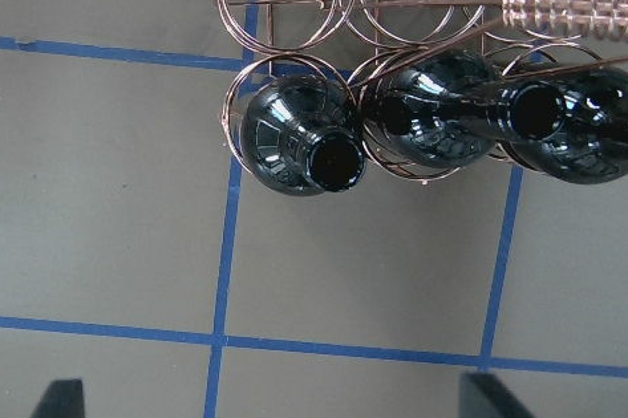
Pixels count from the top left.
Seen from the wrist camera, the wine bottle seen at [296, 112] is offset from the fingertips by 0.029 metres right.
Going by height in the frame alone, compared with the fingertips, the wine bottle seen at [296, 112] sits higher.
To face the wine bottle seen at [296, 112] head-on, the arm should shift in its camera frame up.
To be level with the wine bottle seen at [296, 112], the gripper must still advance 0.191 metres.
